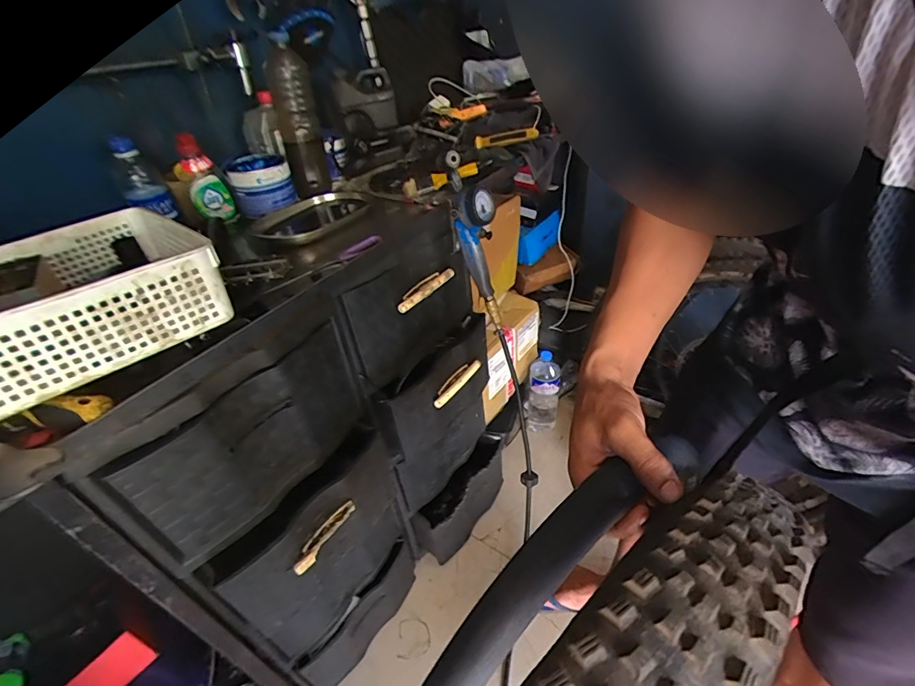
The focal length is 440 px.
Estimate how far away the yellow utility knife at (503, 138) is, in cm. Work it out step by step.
Edges: (474, 144), (539, 133)
Real size across the line of sight ≈ 13.5 cm
Size in pixels = sqrt((539 - 474)^2 + (144 - 133)^2) = 66 px
Depth = focal length * real size / size in pixels = 440 * 13.5 / 66 = 90.0 cm
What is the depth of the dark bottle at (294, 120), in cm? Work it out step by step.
Edges: (278, 43), (316, 195)
Real size across the line of sight ≈ 30.0 cm
Size in pixels = sqrt((316 - 278)^2 + (195 - 43)^2) = 157 px
Depth = focal length * real size / size in pixels = 440 * 30.0 / 157 = 84.1 cm
